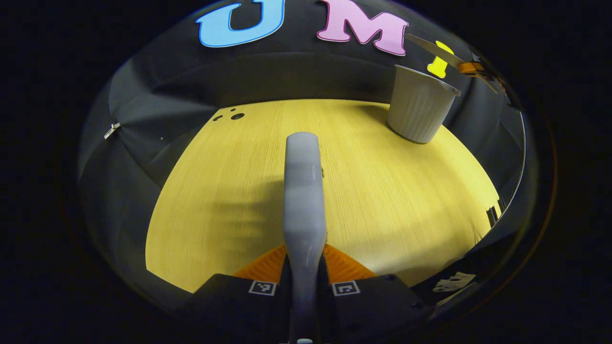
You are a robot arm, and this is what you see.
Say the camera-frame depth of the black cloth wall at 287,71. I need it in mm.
441 mm.
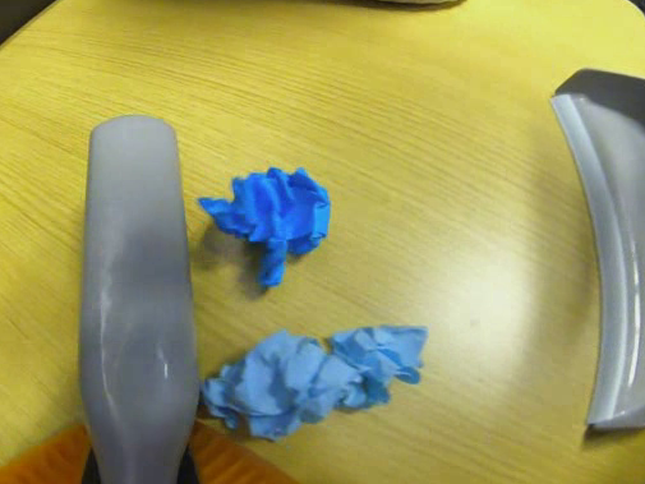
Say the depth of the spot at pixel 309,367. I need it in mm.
133 mm.
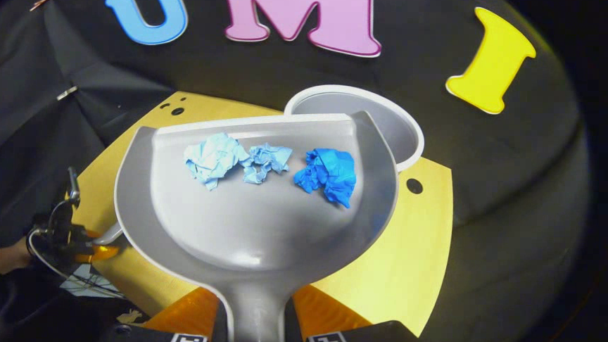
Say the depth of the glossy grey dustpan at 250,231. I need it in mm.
149 mm.
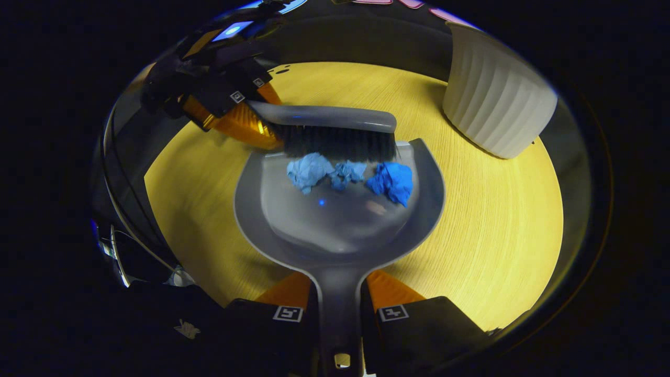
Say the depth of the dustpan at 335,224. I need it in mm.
154 mm.
